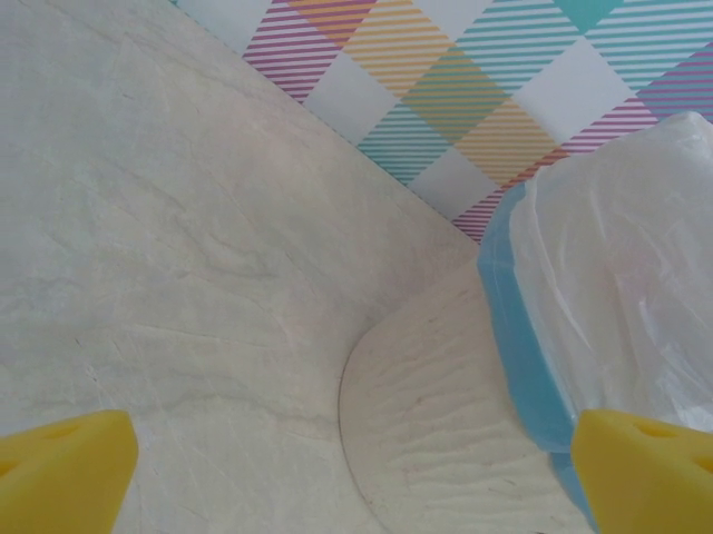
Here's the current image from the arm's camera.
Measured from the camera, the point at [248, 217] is 41 cm away.
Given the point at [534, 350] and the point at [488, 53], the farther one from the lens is the point at [488, 53].
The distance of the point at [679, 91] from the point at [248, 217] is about 45 cm.
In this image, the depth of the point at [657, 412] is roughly 17 cm.
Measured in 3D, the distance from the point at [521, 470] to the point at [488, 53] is 41 cm.
